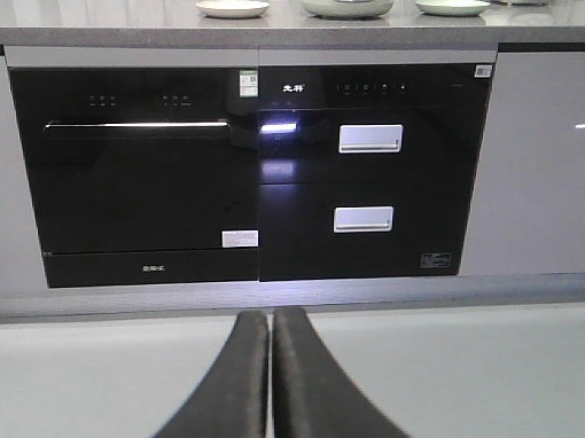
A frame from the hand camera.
Q1. From this vantage point, how far off is the surface at 68,278? [centimetres] Roughly is fine.
A1. It's 155cm away.

Q2. From this vantage point, how far off is the surface at 112,59? [centimetres] Roughly is fine.
A2. It's 130cm away.

Q3. From this vantage point, how far off is the surface at 483,162? [centimetres] Roughly is fine.
A3. It's 153cm away.

